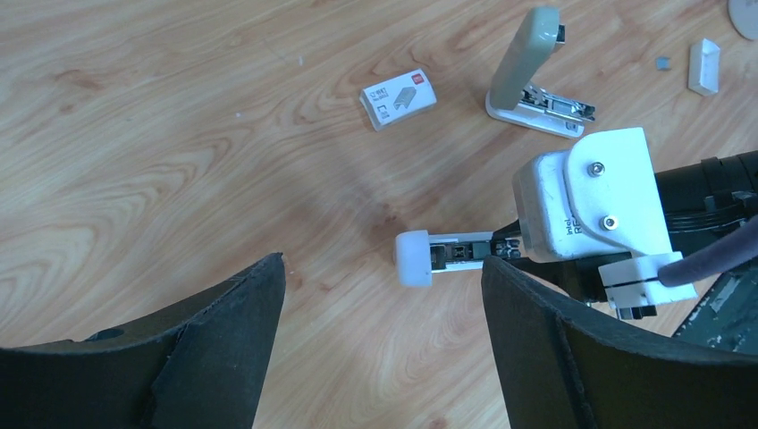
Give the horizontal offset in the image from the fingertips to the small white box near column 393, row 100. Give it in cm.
Right: 0.7 centimeters
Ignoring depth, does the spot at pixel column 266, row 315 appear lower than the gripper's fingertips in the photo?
Yes
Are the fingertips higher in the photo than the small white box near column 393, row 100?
No
